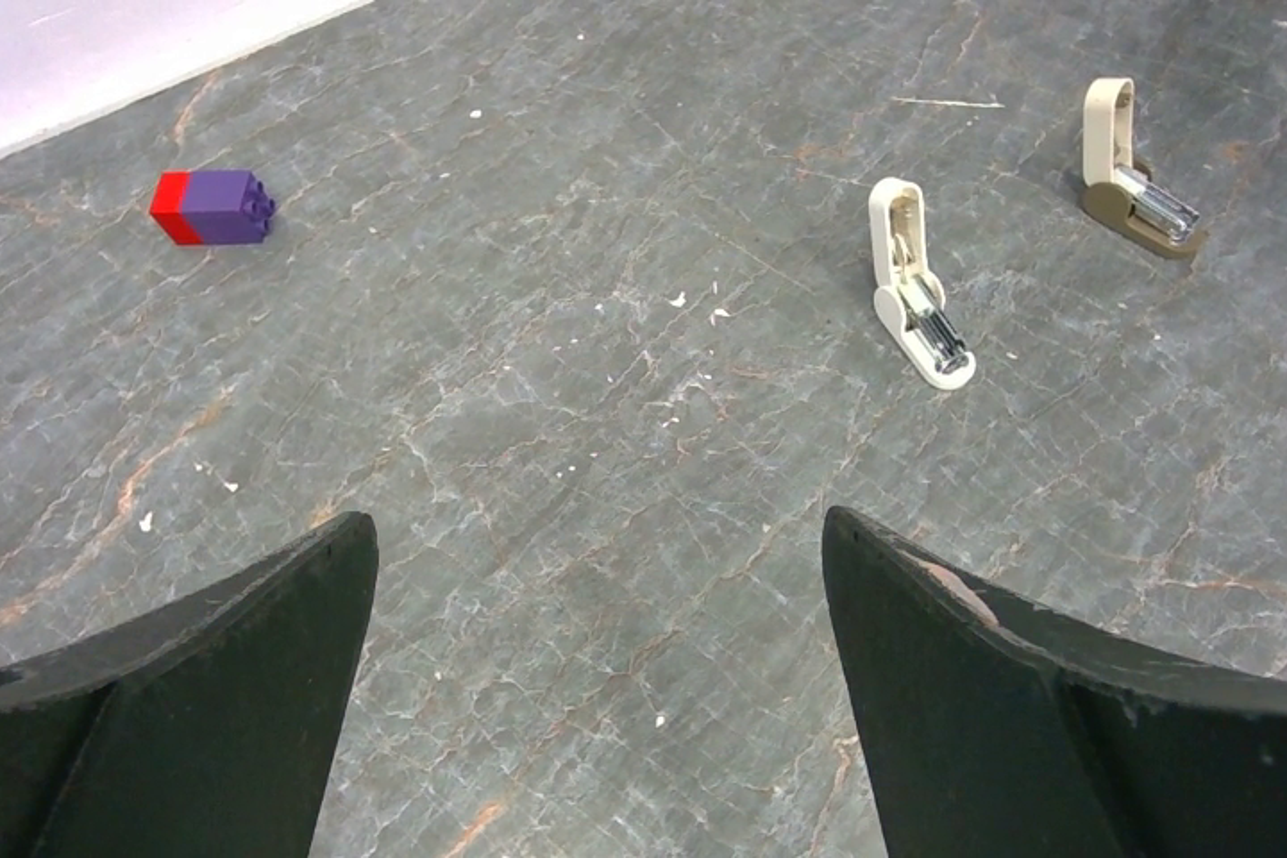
required jaw opening for the red-and-purple block	4.5 cm.
the red-and-purple block camera range	45.7 cm.
distance from the white stapler located at (916, 286) to the red-and-purple block located at (211, 206)	40.7 cm.
